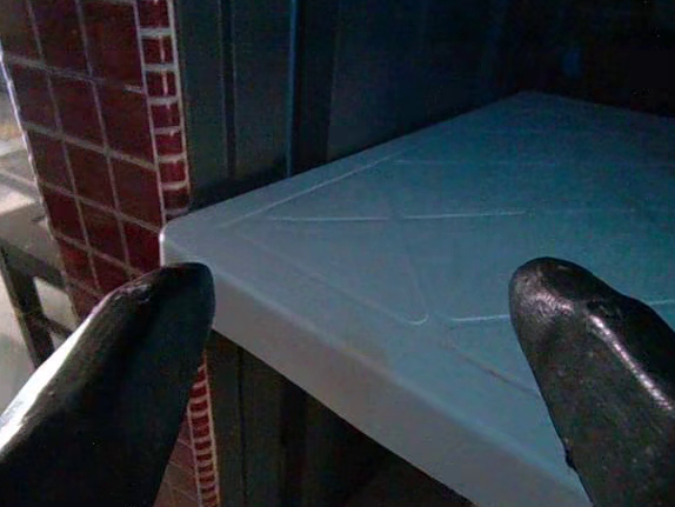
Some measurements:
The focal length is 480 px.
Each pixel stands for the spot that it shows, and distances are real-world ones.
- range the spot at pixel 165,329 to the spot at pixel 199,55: 0.229 meters
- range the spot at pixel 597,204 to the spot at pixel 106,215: 0.356 meters
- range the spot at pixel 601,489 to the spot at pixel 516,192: 0.309 meters
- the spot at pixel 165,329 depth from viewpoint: 0.075 meters
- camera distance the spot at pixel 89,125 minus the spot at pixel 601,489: 0.235 meters
